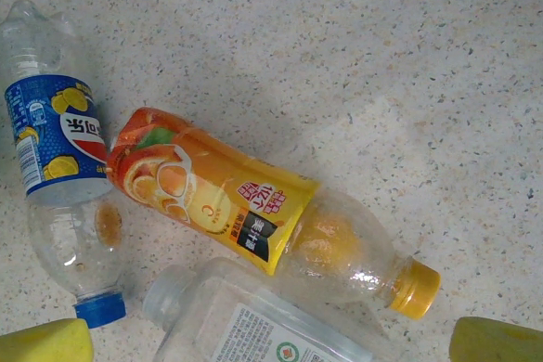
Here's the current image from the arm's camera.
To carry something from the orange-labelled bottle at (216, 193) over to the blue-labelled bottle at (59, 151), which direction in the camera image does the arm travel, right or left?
Left
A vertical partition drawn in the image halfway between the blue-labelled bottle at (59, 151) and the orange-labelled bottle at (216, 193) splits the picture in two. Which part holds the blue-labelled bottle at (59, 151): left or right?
Left
